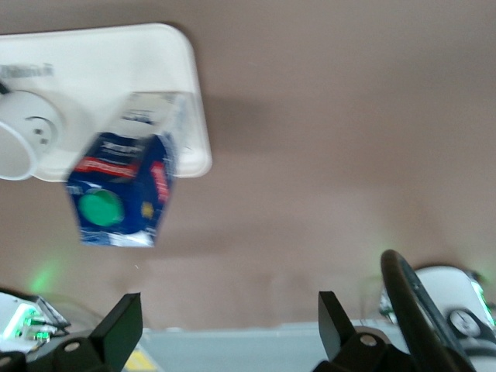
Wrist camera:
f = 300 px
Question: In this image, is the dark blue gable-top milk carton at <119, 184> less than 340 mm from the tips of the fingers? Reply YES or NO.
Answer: YES

